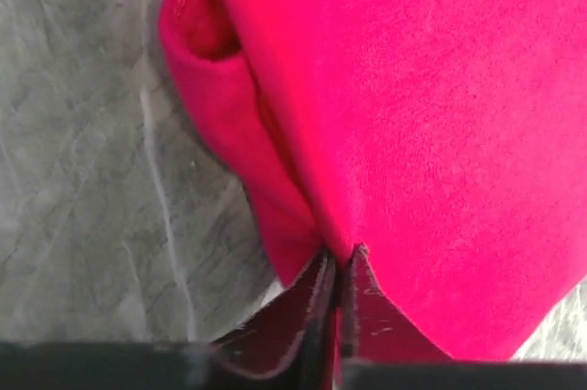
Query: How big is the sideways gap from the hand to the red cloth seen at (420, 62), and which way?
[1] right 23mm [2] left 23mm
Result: 1
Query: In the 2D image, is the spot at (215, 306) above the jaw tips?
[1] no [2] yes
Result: 1
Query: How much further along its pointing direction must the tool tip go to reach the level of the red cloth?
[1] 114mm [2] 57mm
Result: 2
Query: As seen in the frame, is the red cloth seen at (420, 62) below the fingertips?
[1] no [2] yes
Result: 1
